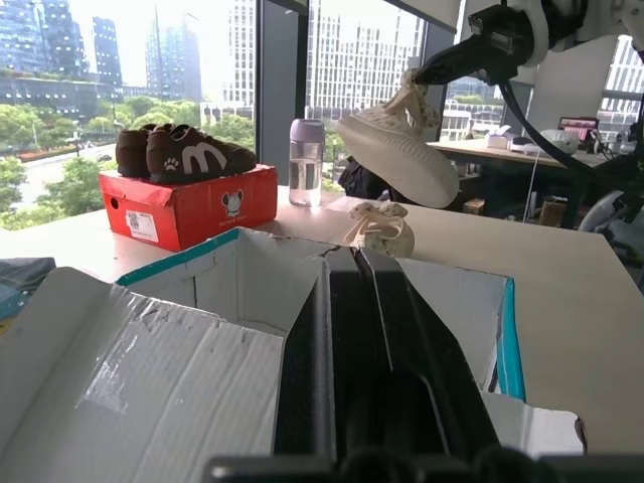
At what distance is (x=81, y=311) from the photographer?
16.0 centimetres

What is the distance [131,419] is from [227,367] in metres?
0.04

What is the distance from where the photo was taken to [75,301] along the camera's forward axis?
6.27 inches

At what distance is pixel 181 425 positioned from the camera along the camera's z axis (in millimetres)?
122

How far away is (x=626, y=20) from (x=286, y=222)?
0.48m

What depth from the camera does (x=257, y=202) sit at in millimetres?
614

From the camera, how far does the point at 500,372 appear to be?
0.18 m

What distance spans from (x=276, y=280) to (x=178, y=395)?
19.1 cm

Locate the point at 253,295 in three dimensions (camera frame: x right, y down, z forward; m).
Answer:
(-0.055, 0.045, 0.327)

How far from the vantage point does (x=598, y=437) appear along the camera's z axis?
248 mm

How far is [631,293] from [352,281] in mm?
508

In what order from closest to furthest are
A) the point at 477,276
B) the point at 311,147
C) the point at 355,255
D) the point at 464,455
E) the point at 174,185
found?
the point at 464,455 → the point at 355,255 → the point at 477,276 → the point at 174,185 → the point at 311,147

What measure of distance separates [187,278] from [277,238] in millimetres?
76

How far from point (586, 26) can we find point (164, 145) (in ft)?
1.47

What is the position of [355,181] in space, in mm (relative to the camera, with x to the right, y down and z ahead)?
(98, -164, 1102)

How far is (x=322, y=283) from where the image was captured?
0.07 metres

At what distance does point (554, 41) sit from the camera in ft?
1.02

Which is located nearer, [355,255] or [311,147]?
[355,255]

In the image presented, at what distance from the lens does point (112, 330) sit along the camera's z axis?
15.4cm

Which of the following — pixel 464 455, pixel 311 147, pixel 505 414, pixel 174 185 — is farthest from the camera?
pixel 311 147

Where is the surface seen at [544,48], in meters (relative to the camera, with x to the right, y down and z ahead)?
(0.174, -0.149, 0.304)

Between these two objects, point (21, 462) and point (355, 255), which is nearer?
point (355, 255)

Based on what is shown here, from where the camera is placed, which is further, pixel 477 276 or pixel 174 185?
pixel 174 185
